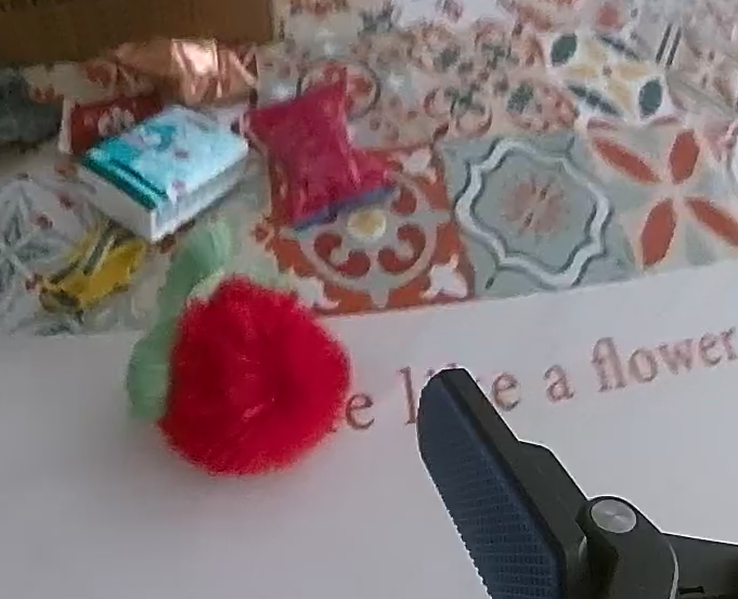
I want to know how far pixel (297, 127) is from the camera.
Around 338 mm.
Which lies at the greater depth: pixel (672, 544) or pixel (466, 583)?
Pixel (466, 583).
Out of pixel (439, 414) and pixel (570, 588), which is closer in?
Pixel (570, 588).
